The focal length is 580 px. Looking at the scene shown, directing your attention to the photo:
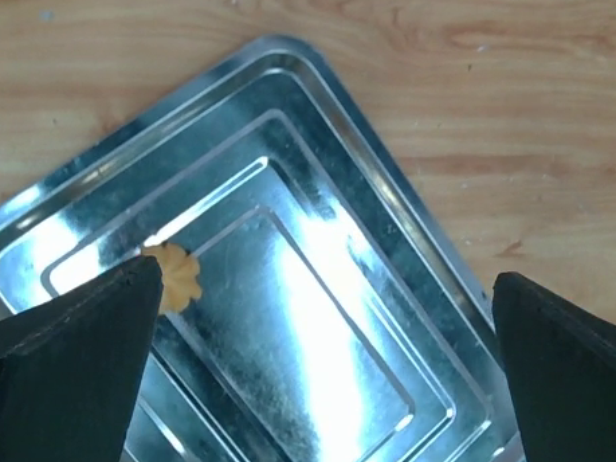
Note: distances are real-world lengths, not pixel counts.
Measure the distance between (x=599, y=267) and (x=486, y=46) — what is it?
0.19 metres

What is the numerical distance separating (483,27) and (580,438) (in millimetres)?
374

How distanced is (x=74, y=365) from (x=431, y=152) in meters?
0.34

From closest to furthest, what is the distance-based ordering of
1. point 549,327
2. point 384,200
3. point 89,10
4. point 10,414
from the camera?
point 10,414 < point 549,327 < point 89,10 < point 384,200

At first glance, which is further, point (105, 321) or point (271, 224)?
point (271, 224)

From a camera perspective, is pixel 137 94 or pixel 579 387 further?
pixel 137 94

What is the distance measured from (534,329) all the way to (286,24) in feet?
1.00

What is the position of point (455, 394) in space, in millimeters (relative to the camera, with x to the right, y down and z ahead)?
(103, 113, 404)

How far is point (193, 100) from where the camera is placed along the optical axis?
35.0 cm

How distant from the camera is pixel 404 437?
39.3 cm

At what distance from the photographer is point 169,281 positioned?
0.35 m

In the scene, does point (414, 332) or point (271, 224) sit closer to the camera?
point (271, 224)

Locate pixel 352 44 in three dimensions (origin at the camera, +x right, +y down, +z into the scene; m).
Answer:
(0.030, -0.126, 0.386)

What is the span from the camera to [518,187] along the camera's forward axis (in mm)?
420

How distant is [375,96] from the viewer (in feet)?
1.28

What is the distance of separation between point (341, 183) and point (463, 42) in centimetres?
14.1

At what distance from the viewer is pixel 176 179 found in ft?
1.16

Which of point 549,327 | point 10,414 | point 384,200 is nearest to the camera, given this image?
point 10,414

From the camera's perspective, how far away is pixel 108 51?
0.35 meters

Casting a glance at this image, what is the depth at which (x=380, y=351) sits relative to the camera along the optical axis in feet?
1.28

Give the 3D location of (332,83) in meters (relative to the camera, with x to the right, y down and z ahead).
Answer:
(0.016, -0.095, 0.370)

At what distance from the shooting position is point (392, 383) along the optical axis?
0.39m

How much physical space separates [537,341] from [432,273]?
0.28m
